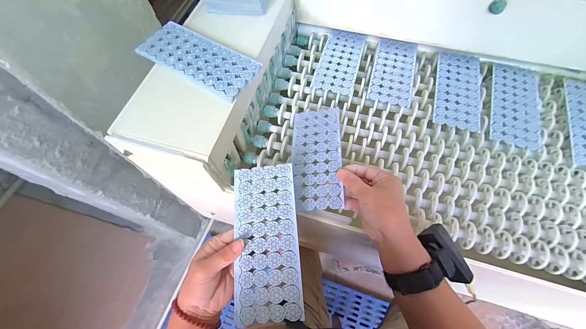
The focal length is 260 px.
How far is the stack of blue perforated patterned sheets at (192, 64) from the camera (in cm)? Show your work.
Opposite edges: (151, 36), (248, 84)
Physical span ≈ 16.6 cm
Span in the image = sqrt((248 - 151)^2 + (84 - 36)^2) = 108 px
Distance = focal length * physical span / span in the image = 260 * 16.6 / 108 = 40.0 cm
